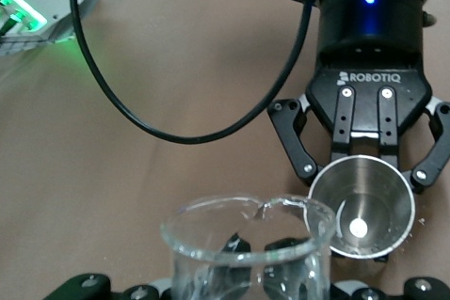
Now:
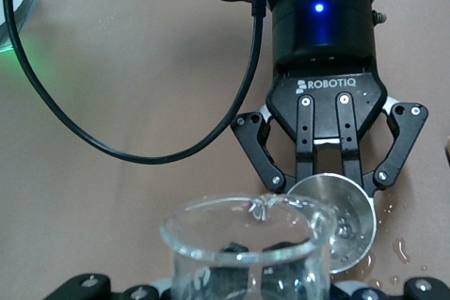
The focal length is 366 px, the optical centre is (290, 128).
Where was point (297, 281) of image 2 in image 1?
moved
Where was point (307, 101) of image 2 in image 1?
[348, 91]
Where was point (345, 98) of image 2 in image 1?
[388, 92]
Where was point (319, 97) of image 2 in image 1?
[361, 90]
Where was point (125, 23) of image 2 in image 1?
[174, 23]
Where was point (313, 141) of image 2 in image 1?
[351, 133]
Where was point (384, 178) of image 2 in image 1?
[423, 177]
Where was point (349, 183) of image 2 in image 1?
[388, 168]
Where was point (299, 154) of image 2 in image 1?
[335, 144]
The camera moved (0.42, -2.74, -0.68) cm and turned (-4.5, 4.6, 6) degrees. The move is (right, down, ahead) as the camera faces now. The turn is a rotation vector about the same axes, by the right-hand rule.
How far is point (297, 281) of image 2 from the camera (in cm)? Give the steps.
Match in image 1: it moved, so can't triangulate
Depth ≈ 11.9 cm
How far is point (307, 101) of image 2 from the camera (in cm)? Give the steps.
Match in image 1: (348, 91)
Lens distortion: small
With the camera's turn undone = (348, 91) rotated by (4.5, -4.6, -6) degrees = (313, 58)
Disparity in y = 58 − 101 = -43 px
Pixels from centre = 58 − 128 = -70 px
Depth = (focal length × move down − pixels from centre × move ahead) / disparity = (366 × (-2.74) − (-70) × (-0.68)) / (-43) = (-1002.84 − 47.6) / (-43) = -1050.44 / (-43) = 24.4 cm
